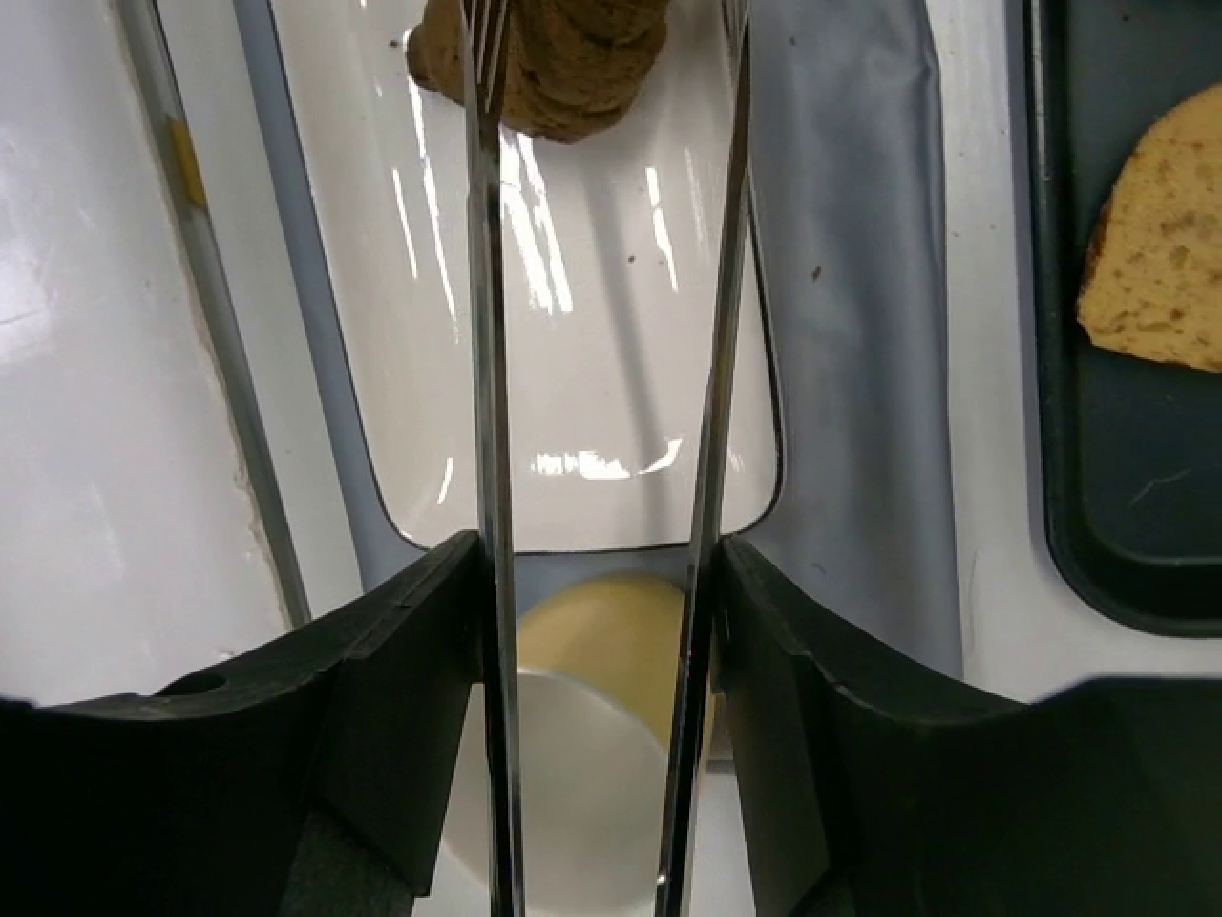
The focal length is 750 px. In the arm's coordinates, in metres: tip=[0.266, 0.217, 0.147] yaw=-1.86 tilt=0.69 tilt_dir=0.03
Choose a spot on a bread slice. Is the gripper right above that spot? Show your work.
Bread slice: pixel (1152, 287)
Going straight down, the gripper lands at: (696, 442)
Offset right in the picture ≈ 0.128 m
Offset up in the picture ≈ 0.051 m
Picture right, in the arm's axes = (cos(yaw), sin(yaw)) = (cos(-1.86), sin(-1.86)) = (-0.285, -0.958)
Picture up, in the arm's axes = (-sin(yaw), cos(yaw)) = (0.958, -0.285)
Move = offset right * picture right + offset up * picture up = 0.128 * (-0.285, -0.958) + 0.051 * (0.958, -0.285) = (0.012, -0.137) m
New position = tip + move = (0.266, 0.217) + (0.012, -0.137) = (0.278, 0.080) m
Distance to move = sqrt(0.012^2 + (-0.137)^2) = 0.138 m
Lined up (within 0.02 m)? 0.138 >= 0.02, so no
